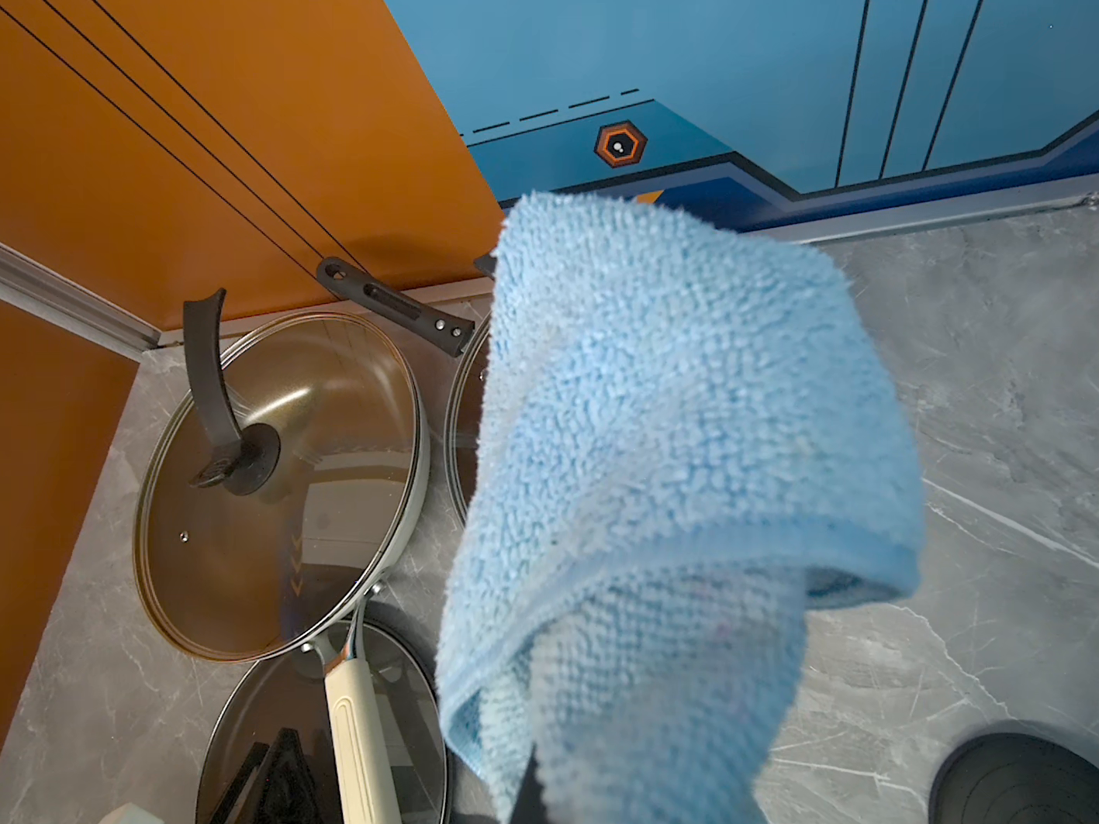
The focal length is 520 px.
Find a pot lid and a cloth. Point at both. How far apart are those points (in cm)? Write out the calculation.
Pot lid: pixel (257, 553), depth ~ 51.6 cm
Cloth: pixel (696, 498), depth ~ 6.8 cm
Offset in the image plane ~ 35.8 cm
Depth offset = 51.6 - 6.8 = 44.8 cm
Total distance = sqrt(offset in the image plane**2 + depth offset**2) = sqrt(35.8**2 + 44.8**2) = 57.3 cm
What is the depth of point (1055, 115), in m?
0.424
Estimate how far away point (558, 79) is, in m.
0.413
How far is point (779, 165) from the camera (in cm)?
47.7
